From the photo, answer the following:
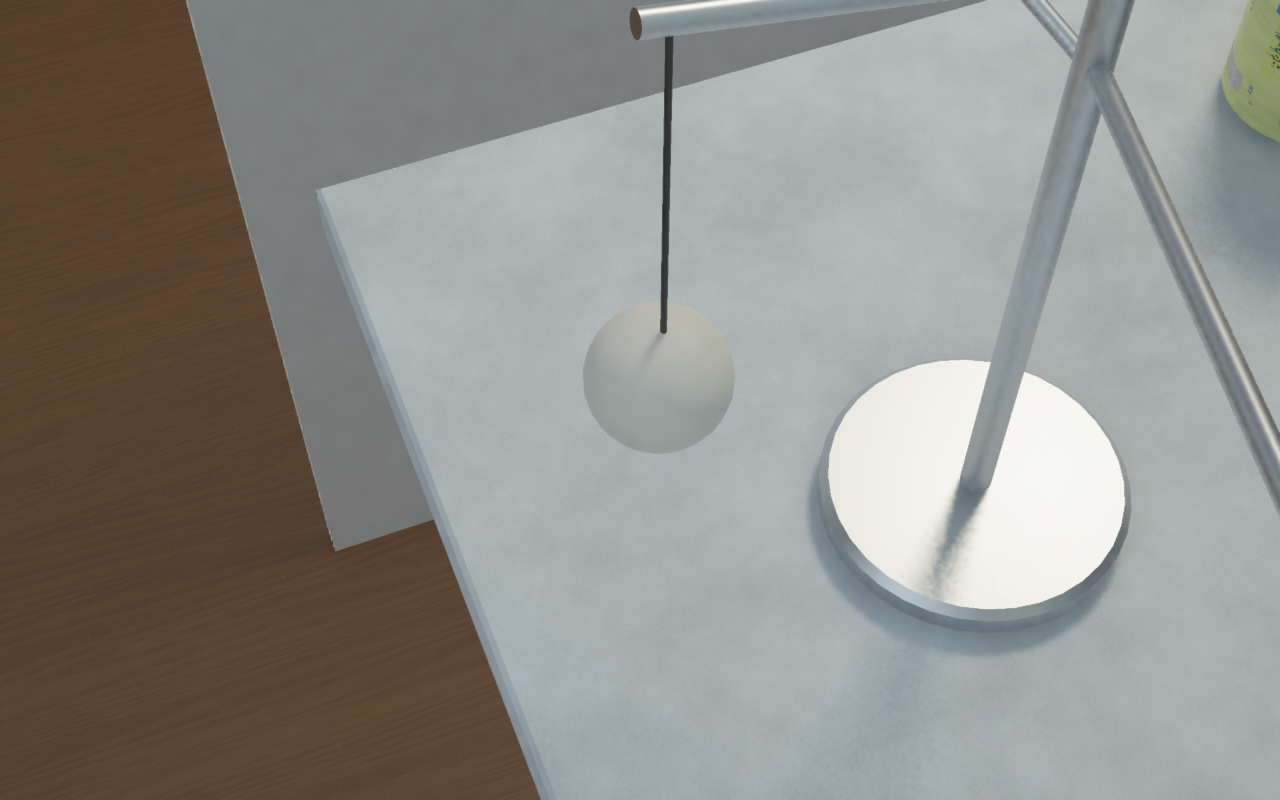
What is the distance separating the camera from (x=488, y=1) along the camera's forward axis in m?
1.15

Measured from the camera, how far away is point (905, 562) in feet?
2.01

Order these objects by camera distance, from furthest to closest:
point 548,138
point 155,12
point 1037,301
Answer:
point 155,12, point 548,138, point 1037,301

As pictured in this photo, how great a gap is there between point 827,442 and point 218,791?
3.144 ft

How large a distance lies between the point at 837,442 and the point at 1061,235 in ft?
0.48

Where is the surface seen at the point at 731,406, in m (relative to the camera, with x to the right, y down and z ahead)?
(0.033, 0.002, 0.667)

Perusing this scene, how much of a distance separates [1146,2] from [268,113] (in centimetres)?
58.6

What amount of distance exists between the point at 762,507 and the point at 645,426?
0.15m

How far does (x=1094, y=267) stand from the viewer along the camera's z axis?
704mm

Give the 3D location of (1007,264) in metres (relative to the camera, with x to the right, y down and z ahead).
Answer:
(0.142, -0.052, 0.705)

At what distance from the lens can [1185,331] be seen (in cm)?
68.7

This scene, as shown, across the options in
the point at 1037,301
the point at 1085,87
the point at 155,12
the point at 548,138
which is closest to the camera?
the point at 1085,87

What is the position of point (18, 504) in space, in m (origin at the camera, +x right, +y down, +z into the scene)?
(-0.550, 0.093, 1.614)

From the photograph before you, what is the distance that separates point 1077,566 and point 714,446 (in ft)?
0.44

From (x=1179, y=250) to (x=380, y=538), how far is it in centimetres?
125.2

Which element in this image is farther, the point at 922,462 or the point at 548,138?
the point at 548,138

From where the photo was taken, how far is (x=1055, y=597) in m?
0.61

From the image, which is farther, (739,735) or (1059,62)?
(1059,62)

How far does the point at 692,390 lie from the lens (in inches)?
19.44

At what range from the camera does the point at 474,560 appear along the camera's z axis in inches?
24.77

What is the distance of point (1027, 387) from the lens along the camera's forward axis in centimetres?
65.4

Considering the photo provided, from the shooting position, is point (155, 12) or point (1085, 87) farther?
point (155, 12)

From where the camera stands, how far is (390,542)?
1.59 meters
